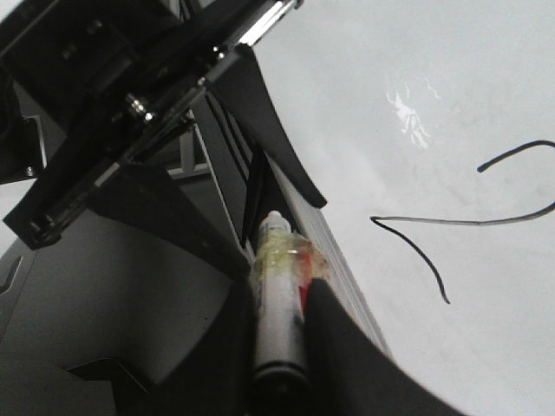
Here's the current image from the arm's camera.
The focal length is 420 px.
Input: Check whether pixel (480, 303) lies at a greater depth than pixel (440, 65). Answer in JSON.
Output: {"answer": false}
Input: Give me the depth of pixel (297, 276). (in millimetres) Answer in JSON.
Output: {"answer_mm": 117}
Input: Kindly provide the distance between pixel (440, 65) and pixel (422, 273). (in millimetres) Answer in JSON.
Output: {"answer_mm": 140}
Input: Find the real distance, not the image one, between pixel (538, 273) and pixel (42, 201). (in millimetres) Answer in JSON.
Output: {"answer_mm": 248}
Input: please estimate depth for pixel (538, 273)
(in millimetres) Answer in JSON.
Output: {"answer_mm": 234}
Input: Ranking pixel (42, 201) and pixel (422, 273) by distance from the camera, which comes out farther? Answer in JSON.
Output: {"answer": "pixel (422, 273)"}
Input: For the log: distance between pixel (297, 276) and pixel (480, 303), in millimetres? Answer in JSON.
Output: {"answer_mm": 176}
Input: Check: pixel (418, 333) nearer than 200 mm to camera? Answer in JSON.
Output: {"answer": false}
